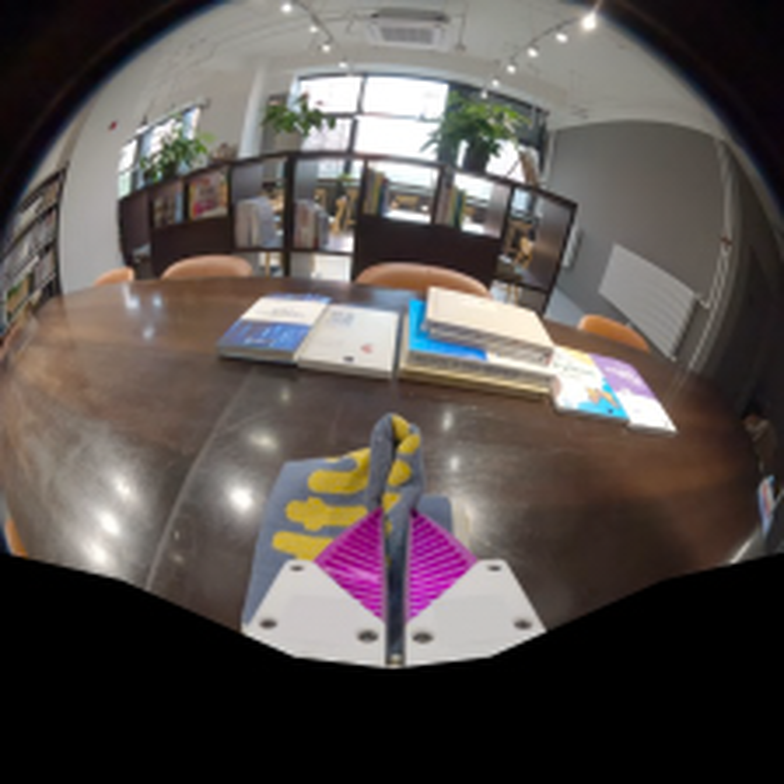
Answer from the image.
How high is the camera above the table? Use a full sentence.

The lens's height over the table is 28.7 cm.

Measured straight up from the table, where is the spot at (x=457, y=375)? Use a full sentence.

Relative to the table, the height of the spot at (x=457, y=375) is 2.3 cm.

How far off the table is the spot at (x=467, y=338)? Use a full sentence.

The spot at (x=467, y=338) is 6.6 cm above the table.

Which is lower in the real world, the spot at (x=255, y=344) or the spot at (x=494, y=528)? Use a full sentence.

The one that's lower is the spot at (x=494, y=528).

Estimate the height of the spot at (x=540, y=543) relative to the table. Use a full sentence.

The spot at (x=540, y=543) is 0.0 cm above the table.

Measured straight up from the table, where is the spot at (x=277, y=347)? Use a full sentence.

The spot at (x=277, y=347) is 3.2 cm above the table.

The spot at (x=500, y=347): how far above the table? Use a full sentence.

Relative to the table, the height of the spot at (x=500, y=347) is 6.4 cm.

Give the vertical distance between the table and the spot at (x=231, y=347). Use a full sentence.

The spot at (x=231, y=347) is 2.3 cm above the table.

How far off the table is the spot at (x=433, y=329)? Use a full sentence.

Relative to the table, the height of the spot at (x=433, y=329) is 6.9 cm.

